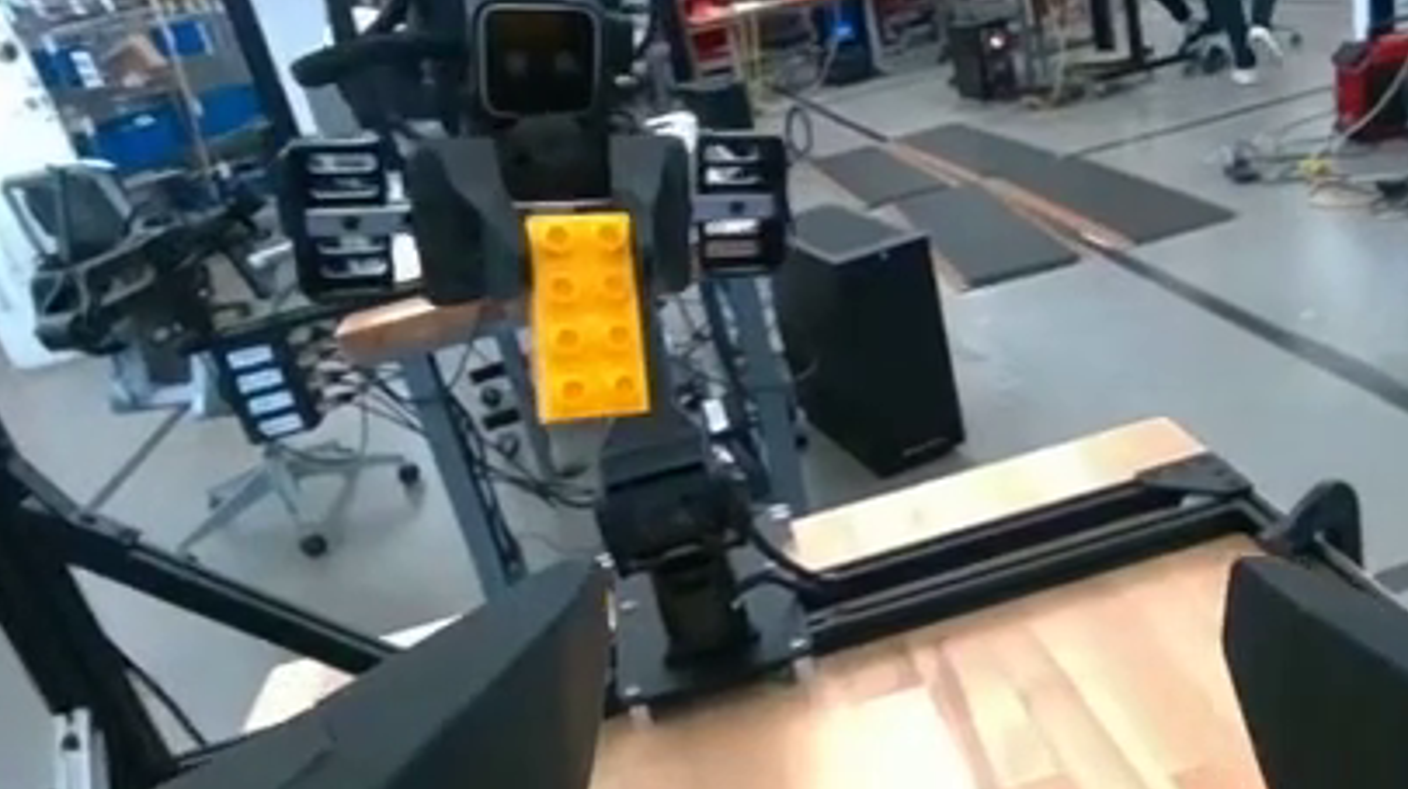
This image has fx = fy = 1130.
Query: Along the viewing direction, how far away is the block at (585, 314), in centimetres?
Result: 36.7 centimetres
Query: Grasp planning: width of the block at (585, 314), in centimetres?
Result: 3.6 centimetres
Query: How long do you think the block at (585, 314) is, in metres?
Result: 0.067 metres
